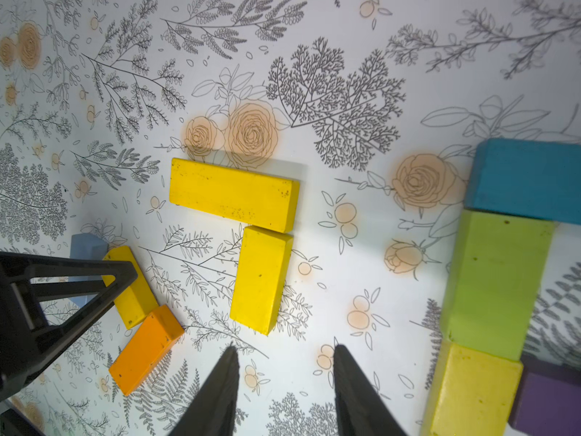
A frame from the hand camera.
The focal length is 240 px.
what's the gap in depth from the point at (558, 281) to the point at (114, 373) 9.4 centimeters
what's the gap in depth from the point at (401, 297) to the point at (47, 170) 9.9 centimeters
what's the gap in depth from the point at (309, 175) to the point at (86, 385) 10.1 centimeters
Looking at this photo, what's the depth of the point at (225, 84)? 16.4 centimeters
